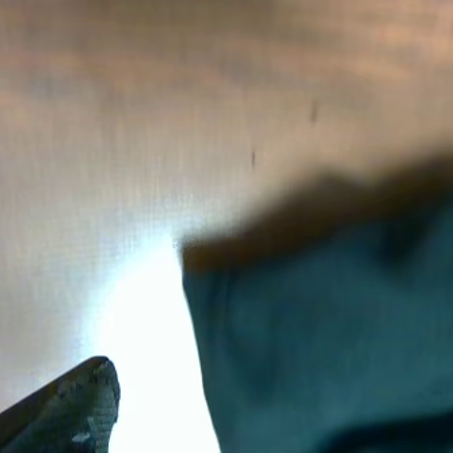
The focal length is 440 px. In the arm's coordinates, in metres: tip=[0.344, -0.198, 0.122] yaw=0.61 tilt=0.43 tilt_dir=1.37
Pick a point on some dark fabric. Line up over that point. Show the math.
Dark fabric: at (345, 327)
Going straight down, the gripper lands at: (207, 248)
Gap right in the picture ~ 0.076 m
Gap up in the picture ~ -0.050 m
Picture right, in the arm's axes = (cos(yaw), sin(yaw)) = (cos(0.61), sin(0.61)) = (0.820, 0.573)
Picture up, in the arm's axes = (-sin(yaw), cos(yaw)) = (-0.573, 0.820)
Move = gap right * picture right + gap up * picture up = 0.076 * (0.820, 0.573) + (-0.050) * (-0.573, 0.820) = (0.091, 0.003) m
Target = tip + move = (0.344, -0.198) + (0.091, 0.003) = (0.435, -0.195) m
Length of the move = sqrt(0.091**2 + 0.003**2) = 0.091 m
Lined up before the move (within 0.02 m)? 0.091 >= 0.02, so no
